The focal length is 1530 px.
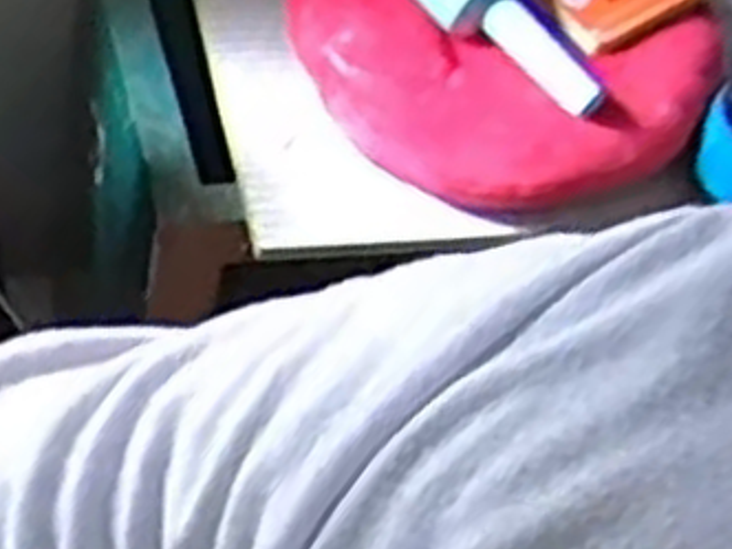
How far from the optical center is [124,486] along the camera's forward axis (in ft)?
0.988

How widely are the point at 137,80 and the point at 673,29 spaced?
1.502ft

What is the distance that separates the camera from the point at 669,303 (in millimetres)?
254

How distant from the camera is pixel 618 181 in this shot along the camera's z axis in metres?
1.304

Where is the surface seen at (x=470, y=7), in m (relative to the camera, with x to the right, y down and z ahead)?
(0.086, -0.225, 1.333)

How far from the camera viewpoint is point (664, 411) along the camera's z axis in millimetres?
239

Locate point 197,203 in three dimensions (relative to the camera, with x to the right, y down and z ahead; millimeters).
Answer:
(-143, -60, 1307)

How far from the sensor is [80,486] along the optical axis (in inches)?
12.14

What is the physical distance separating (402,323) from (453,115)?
1.005m

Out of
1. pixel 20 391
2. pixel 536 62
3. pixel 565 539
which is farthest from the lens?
pixel 536 62

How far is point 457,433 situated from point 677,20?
115.2 cm

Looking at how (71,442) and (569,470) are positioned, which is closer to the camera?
(569,470)

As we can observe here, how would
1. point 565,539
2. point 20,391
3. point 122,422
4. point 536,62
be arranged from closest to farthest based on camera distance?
point 565,539 → point 122,422 → point 20,391 → point 536,62

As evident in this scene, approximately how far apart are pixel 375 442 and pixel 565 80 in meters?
1.054

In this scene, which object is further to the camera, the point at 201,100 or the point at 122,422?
the point at 201,100

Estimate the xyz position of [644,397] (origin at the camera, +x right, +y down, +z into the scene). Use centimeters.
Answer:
(4.2, 1.9, 24.1)

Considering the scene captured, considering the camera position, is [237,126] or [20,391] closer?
[20,391]

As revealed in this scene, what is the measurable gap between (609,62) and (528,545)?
1.102m

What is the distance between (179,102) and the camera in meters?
1.370

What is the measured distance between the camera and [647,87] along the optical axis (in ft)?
4.241

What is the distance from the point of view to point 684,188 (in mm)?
1331

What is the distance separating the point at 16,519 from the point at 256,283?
101.7 centimetres

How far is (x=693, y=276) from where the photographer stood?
0.849 feet
